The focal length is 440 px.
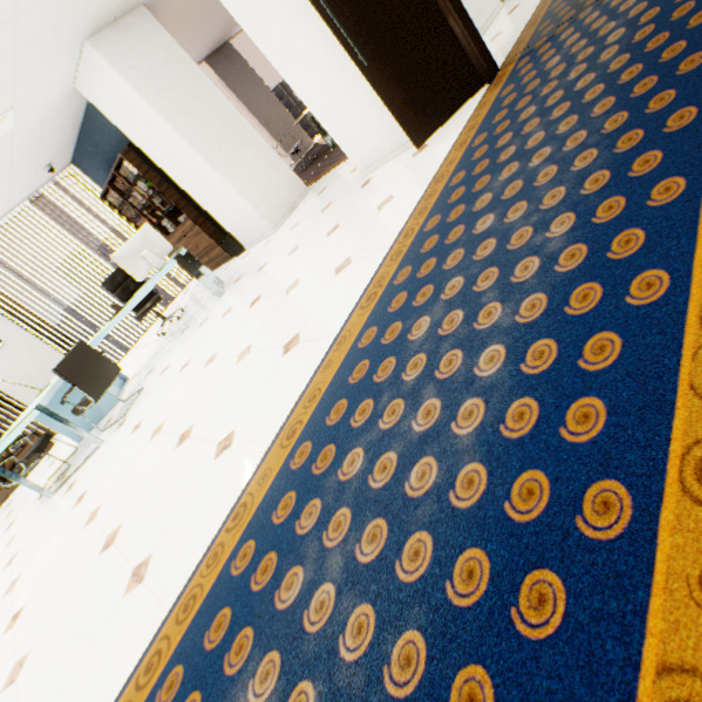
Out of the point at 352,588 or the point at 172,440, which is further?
the point at 172,440

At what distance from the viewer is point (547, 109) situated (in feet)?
8.24

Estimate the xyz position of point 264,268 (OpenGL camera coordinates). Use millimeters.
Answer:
(-1014, 981, -5235)

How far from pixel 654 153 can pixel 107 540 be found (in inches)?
141

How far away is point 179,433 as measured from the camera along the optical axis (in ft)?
11.0

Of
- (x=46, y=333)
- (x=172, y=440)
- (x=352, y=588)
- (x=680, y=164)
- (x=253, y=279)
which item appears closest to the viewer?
(x=352, y=588)

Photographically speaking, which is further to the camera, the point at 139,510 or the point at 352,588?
the point at 139,510

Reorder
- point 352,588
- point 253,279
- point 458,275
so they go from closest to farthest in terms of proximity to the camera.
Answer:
point 352,588
point 458,275
point 253,279

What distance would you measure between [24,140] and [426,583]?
7.49 m

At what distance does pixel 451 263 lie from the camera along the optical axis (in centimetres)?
211

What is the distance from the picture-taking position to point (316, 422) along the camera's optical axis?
6.64 ft

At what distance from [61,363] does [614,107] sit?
5.30 metres

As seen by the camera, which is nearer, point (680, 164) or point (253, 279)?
point (680, 164)

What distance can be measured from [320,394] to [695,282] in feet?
5.06

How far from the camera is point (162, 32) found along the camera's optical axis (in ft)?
18.6

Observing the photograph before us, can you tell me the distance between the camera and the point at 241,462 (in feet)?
7.61

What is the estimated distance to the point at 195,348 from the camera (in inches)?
195

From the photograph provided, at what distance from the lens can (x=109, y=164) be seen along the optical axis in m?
7.86

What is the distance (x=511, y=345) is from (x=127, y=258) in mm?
5451

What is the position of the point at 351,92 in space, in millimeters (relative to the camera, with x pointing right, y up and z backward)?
(7, 2410, -4044)

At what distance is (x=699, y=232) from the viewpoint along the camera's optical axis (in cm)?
120

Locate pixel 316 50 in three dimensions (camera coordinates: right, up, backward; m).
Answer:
(-0.30, 2.68, -3.87)

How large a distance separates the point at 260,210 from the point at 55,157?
405cm
